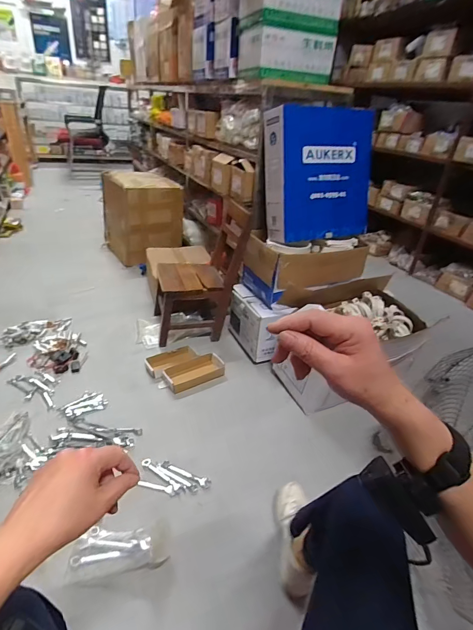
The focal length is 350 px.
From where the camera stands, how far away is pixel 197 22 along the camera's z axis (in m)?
1.747

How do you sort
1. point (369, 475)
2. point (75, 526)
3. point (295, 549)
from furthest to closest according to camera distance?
point (295, 549), point (369, 475), point (75, 526)

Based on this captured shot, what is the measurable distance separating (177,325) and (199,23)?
1498 mm

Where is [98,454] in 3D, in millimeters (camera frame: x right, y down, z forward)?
(-125, 127, 322)

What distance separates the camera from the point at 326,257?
1448 mm

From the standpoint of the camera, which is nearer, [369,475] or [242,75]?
[369,475]

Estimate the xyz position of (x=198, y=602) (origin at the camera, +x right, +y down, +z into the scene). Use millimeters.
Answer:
(-79, 598, 737)

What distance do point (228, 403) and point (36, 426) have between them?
25.89 inches

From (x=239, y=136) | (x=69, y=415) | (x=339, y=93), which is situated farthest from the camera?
(x=239, y=136)

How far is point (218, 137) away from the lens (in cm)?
170.5

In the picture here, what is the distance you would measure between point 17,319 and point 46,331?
14.1cm

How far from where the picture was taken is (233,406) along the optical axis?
4.577 ft

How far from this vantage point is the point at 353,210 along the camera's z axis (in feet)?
4.790

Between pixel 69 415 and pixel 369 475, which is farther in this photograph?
pixel 69 415

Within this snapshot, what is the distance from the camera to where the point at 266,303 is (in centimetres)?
142.2

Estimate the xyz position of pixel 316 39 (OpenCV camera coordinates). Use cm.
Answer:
(29.2, -100.5, 129.2)

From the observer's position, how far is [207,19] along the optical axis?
1681mm

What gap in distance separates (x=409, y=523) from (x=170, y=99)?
8.772 ft

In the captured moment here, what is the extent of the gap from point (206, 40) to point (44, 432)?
5.947 ft

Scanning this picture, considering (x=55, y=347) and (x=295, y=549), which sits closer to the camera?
(x=295, y=549)

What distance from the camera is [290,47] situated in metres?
1.269

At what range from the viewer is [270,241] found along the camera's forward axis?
138.0cm

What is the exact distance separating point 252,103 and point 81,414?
52.96 inches
